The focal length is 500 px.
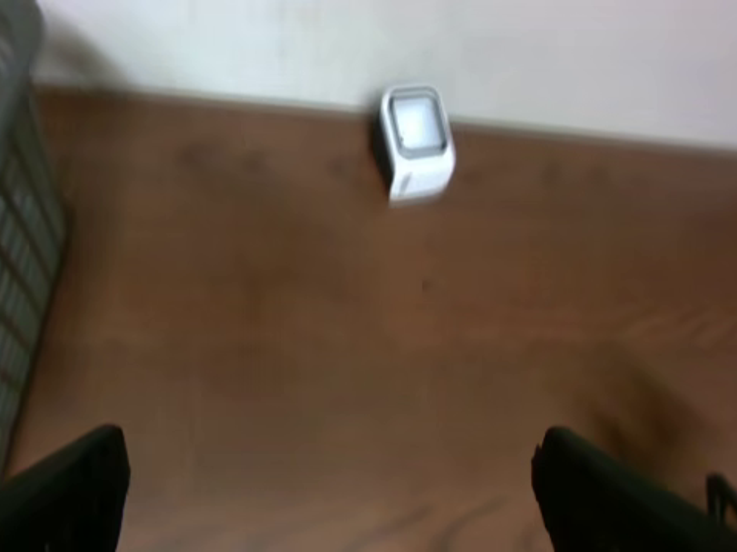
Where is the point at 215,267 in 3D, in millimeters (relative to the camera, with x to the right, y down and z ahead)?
(-182, -10, 581)

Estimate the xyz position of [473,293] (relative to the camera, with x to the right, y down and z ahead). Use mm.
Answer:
(134, 23, 658)

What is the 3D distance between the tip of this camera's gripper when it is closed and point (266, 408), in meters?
0.459

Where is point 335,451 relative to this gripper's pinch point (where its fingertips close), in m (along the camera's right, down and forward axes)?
(-0.027, 0.154, 0.436)

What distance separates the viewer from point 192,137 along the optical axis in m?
0.646

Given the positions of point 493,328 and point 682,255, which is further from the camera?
point 682,255

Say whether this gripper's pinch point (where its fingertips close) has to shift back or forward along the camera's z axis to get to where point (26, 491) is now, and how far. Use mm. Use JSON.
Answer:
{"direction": "back", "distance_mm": 31}

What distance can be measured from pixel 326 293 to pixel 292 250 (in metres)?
0.069

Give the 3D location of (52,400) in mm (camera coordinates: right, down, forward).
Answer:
(-319, 127, 476)

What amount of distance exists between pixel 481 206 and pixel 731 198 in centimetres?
46.3

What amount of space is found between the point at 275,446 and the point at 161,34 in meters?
0.497

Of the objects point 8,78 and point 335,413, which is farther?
point 335,413

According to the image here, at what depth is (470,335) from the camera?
0.632 meters

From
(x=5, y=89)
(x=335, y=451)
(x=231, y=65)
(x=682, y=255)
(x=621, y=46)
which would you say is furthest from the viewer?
(x=682, y=255)

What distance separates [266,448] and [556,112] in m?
0.639

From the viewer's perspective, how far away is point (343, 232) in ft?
2.120

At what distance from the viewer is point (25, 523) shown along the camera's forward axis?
0.063m

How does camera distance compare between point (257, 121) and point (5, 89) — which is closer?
point (5, 89)

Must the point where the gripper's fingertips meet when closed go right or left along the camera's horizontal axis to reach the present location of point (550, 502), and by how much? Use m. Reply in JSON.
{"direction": "right", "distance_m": 0.041}

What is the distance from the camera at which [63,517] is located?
0.237 ft

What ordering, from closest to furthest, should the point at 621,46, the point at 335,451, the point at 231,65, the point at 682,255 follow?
the point at 335,451 < the point at 231,65 < the point at 621,46 < the point at 682,255

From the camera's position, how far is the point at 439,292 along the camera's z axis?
0.646 m

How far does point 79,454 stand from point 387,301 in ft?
1.803

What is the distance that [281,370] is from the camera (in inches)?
21.70

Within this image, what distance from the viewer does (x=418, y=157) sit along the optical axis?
64.5 cm

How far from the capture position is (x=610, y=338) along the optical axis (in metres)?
0.686

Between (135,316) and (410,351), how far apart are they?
31.8 centimetres
